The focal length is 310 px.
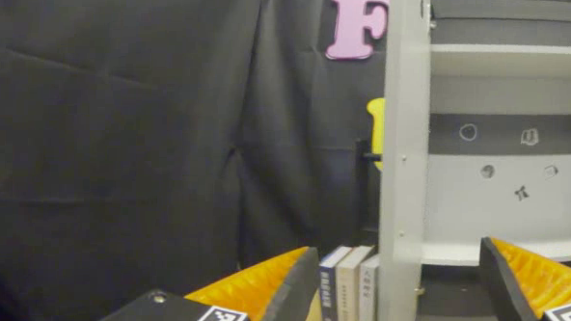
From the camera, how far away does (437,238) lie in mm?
721

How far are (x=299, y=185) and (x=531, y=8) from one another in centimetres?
101.1

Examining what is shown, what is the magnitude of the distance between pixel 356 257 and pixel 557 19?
0.913 m

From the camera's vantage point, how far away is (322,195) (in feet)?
3.782

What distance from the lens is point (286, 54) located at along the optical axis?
1.198 metres

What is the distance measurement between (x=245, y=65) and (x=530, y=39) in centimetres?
105.3

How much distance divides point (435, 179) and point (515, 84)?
368mm

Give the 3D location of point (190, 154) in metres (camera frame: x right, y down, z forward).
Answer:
(-0.330, -0.007, 1.033)

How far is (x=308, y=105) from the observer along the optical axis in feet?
3.813

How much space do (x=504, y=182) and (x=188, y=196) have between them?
0.970 metres

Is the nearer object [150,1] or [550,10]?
[550,10]

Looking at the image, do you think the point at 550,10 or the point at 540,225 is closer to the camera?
the point at 550,10

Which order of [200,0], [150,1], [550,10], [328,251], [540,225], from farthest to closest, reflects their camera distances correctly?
[328,251], [200,0], [150,1], [540,225], [550,10]

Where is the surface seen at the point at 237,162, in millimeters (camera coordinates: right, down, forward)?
(-188, 14, 1203)

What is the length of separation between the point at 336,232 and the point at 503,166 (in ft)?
2.225

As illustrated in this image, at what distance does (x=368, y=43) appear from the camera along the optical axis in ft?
3.416

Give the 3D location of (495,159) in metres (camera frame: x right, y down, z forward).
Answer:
(0.533, 0.020, 0.665)

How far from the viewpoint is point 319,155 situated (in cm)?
114.5

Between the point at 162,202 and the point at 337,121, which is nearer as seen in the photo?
the point at 162,202

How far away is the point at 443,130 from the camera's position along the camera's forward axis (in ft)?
2.358

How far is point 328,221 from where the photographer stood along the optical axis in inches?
45.45

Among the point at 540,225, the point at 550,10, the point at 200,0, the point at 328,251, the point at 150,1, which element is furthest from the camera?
the point at 328,251

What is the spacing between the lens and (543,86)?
56.8cm
